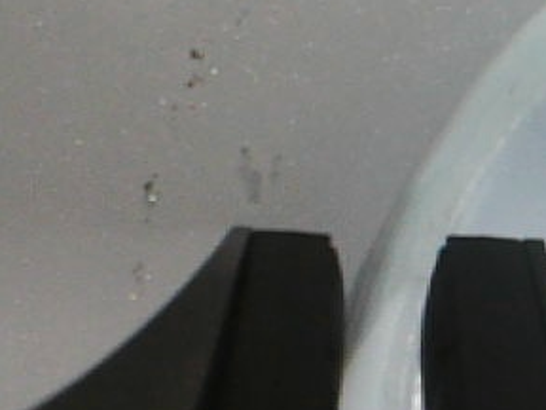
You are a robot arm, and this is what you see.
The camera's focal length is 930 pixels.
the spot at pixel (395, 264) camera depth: 14 cm
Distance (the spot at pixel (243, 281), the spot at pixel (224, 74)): 5 cm
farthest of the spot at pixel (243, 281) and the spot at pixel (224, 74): the spot at pixel (224, 74)
